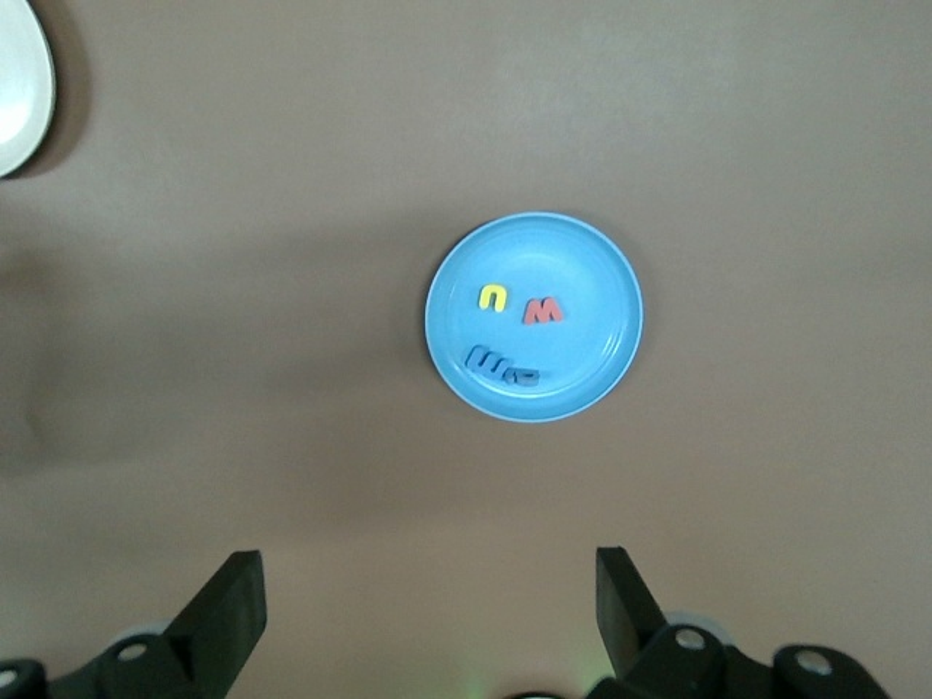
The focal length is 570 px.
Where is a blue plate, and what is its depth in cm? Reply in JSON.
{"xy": [535, 306], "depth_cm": 52.6}
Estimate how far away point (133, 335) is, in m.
0.550
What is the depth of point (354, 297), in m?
0.534
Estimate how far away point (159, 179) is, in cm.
50.3
